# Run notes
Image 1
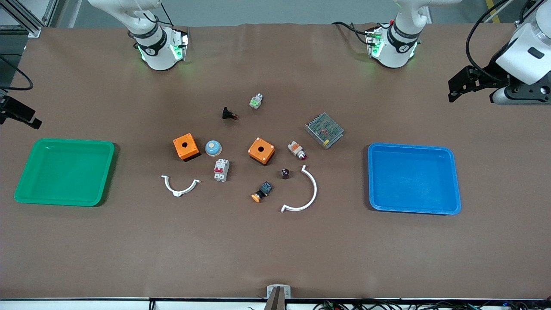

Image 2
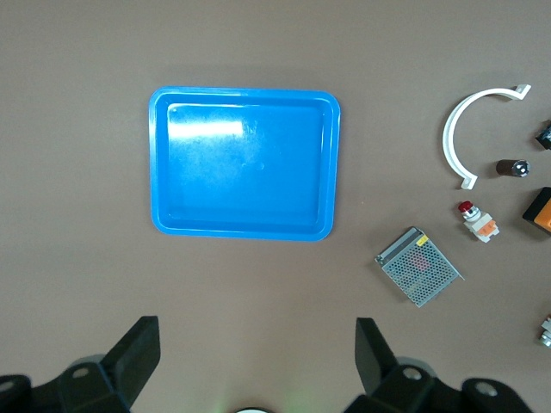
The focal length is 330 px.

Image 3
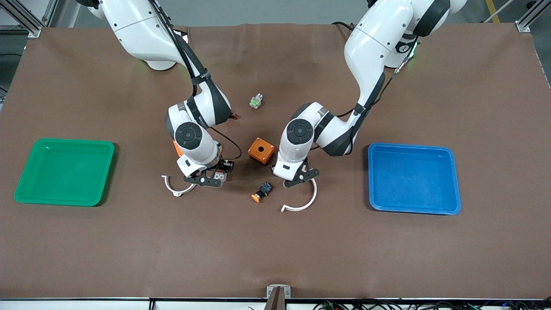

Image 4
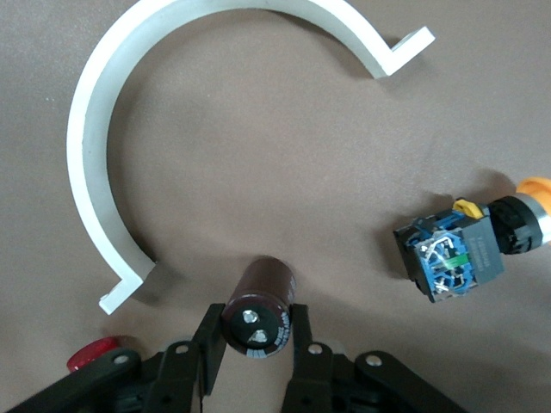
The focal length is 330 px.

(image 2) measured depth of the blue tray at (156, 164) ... 600 mm.
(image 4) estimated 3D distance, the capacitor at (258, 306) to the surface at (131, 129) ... 108 mm.
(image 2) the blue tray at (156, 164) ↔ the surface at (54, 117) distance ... 217 mm.
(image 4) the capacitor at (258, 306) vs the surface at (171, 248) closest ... The capacitor at (258, 306).
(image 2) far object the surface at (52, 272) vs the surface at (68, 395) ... The surface at (52, 272).
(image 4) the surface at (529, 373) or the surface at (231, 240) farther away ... The surface at (529, 373).
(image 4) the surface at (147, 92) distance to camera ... 164 mm.
